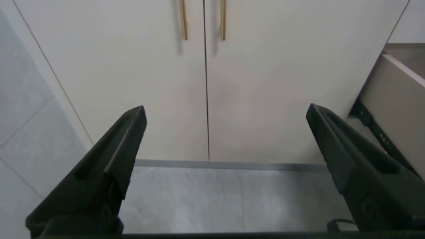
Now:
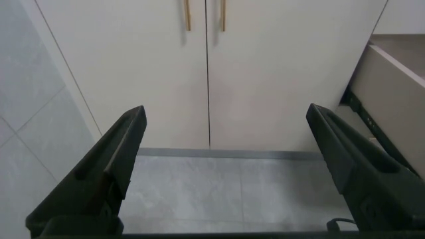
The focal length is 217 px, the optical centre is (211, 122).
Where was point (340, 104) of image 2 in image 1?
[350, 116]
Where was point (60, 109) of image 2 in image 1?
[48, 121]
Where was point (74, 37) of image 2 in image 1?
[60, 45]
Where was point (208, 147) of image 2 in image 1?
[207, 159]
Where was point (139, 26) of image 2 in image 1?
[132, 33]
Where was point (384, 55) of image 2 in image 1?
[399, 66]
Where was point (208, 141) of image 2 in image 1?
[207, 151]
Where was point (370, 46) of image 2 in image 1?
[384, 55]
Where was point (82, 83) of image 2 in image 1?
[72, 94]
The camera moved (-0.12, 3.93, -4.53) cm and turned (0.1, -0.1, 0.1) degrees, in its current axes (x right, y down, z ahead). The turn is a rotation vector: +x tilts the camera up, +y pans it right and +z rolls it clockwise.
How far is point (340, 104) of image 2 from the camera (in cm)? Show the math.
Match in image 1: (350, 116)
Lens distortion: small
Without the rotation = (350, 116) rotated by (-0.1, 0.1, -0.1) degrees = (351, 116)
Shift in y = 116 − 104 = 12 px
Pixels from centre = 116 − 122 = -6 px
Depth = (focal length × move down − pixels from centre × move ahead) ÷ shift = (217 × 3.93 − (-6) × (-4.53)) ÷ 12 = (852.81 − 27.18) ÷ 12 = 825.63 ÷ 12 = 68.8 cm
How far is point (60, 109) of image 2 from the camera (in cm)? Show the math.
Match in image 1: (48, 121)
Lens distortion: small
Without the rotation = (48, 121) rotated by (-0.1, 0.1, -0.1) degrees = (49, 122)
Shift in y = 122 − 109 = 13 px
Pixels from centre = 122 − 122 = 0 px
Depth = (focal length × move down − pixels from centre × move ahead) ÷ shift = (217 × 3.93 − 0 × (-4.53)) ÷ 13 = (852.81 − 0) ÷ 13 = 852.81 ÷ 13 = 65.6 cm
